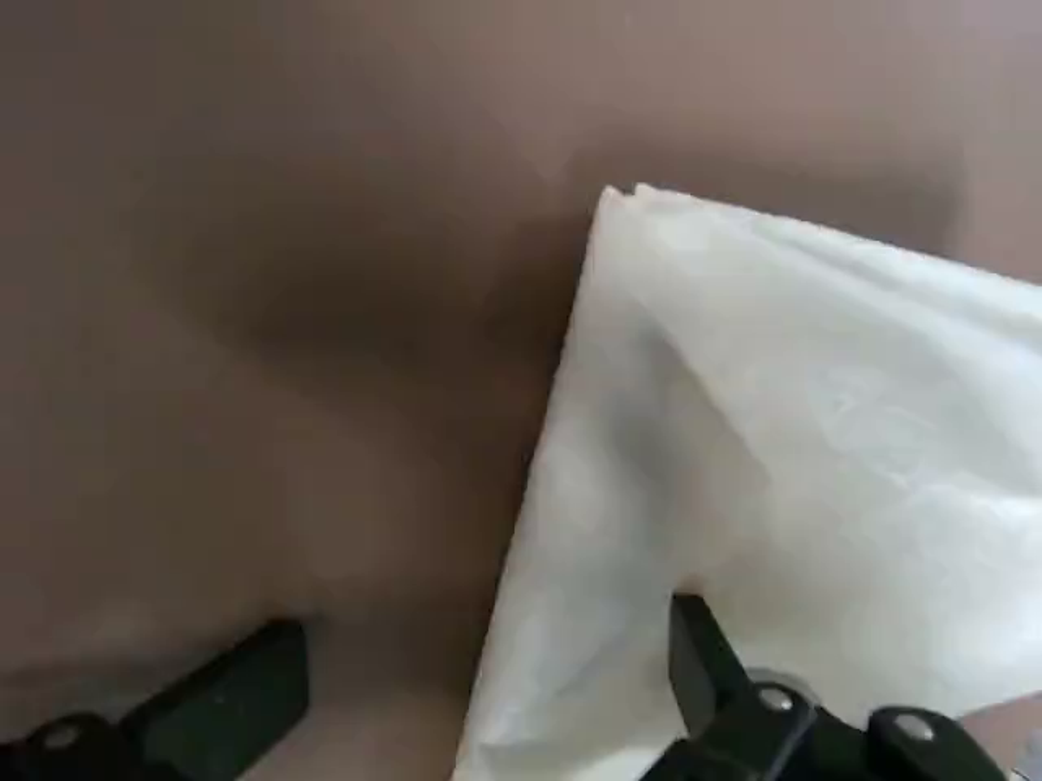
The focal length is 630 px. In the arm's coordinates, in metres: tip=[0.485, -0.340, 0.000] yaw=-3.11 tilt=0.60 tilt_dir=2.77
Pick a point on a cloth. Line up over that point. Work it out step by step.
Cloth: at (793, 430)
Going straight down, the gripper lands at: (490, 604)
Error right in the picture ~ 0.071 m
Error up in the picture ~ 0.041 m
Picture right, in the arm's axes = (cos(yaw), sin(yaw)) = (cos(-3.11), sin(-3.11)) = (-1.000, -0.032)
Picture up, in the arm's axes = (-sin(yaw), cos(yaw)) = (0.032, -1.000)
Move = error right * picture right + error up * picture up = 0.071 * (-1.000, -0.032) + 0.041 * (0.032, -1.000) = (-0.070, -0.043) m
Goal = tip + move = (0.485, -0.340) + (-0.070, -0.043) = (0.415, -0.383) m
Length of the move = sqrt((-0.070)**2 + (-0.043)**2) = 0.082 m
Lined up before moving (within 0.02 m)? 0.082 >= 0.02, so no
